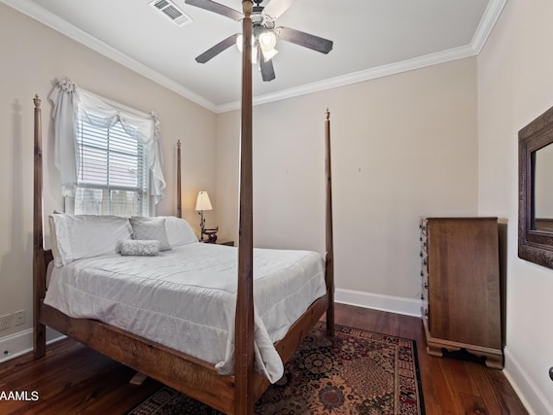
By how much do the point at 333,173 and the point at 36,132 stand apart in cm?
301

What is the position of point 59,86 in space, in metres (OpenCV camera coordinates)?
(-1.95, -1.09, 2.31)

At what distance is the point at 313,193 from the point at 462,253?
1.81 metres

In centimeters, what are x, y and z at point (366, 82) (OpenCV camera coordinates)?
(109, -152, 332)

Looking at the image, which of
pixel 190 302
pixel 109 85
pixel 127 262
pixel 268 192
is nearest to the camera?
pixel 190 302

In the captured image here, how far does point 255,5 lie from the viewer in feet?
6.79

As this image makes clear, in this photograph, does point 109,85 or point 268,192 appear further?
point 268,192

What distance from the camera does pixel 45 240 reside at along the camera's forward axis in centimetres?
222

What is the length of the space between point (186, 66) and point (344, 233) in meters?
2.78

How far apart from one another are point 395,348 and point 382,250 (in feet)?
3.83

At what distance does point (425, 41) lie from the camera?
2730 millimetres

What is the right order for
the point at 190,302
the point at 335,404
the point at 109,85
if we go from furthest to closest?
the point at 109,85 > the point at 335,404 > the point at 190,302

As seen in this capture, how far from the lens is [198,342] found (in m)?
1.31

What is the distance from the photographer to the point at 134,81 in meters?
3.04

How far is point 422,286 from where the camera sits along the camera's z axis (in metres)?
2.83

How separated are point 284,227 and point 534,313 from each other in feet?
8.47

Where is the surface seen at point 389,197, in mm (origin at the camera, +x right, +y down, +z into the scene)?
(1304, -114, 3202)

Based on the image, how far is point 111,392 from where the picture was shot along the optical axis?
1669 mm

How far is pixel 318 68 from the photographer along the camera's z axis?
320cm

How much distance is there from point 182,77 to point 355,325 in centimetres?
354

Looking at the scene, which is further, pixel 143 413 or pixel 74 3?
pixel 74 3

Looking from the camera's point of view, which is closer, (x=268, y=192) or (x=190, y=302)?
(x=190, y=302)

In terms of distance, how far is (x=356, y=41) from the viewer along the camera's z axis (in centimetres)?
270
